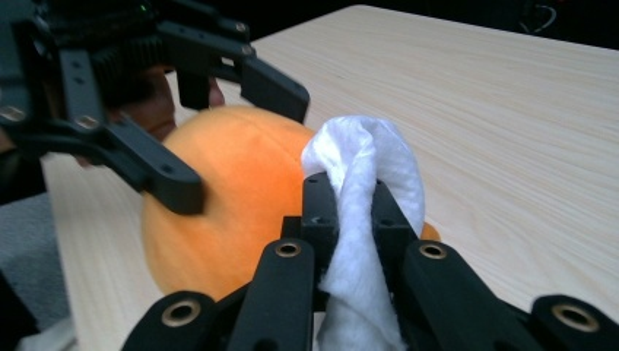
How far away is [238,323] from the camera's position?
50 mm

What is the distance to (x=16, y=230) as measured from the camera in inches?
46.91

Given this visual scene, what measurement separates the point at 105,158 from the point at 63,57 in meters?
0.05

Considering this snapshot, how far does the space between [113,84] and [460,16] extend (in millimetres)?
1697

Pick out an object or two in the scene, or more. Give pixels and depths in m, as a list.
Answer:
- bunched white wipe (365, 220): 0.081 m

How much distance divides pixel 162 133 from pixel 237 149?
9.6cm

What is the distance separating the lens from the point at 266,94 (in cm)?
16.1

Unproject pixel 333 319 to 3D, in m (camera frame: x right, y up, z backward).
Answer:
(0.006, -0.032, -0.071)

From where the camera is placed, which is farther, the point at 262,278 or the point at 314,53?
the point at 314,53

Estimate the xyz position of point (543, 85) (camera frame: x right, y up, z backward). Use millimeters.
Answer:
(256, 98, -344)

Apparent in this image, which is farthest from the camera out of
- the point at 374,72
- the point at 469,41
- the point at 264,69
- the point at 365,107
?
the point at 469,41

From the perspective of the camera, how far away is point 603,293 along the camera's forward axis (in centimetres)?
17.7

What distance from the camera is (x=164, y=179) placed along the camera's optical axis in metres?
0.11

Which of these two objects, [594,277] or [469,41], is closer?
[594,277]

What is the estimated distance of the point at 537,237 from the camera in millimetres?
208

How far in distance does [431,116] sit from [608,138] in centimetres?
14.4

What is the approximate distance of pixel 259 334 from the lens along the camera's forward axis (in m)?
0.05

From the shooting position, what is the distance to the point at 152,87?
0.18 metres
